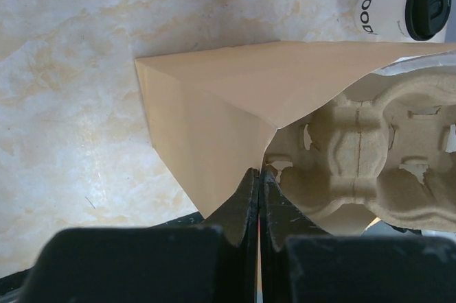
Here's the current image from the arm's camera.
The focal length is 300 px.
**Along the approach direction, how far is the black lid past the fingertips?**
Still 312mm.

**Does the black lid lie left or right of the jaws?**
That's right.

